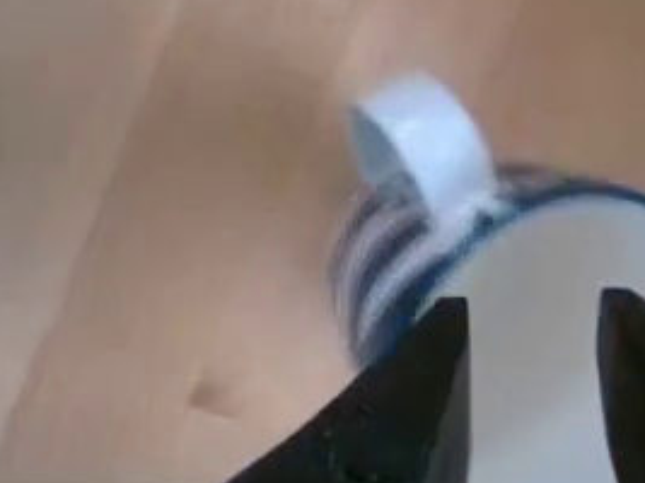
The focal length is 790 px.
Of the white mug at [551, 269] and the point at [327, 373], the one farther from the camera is the point at [327, 373].
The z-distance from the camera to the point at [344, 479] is six centimetres.
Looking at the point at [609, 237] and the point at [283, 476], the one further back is the point at [609, 237].
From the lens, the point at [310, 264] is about twenty-five centimetres away.
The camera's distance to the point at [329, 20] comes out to twenty-three centimetres.
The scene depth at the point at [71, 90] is twenty-two centimetres.
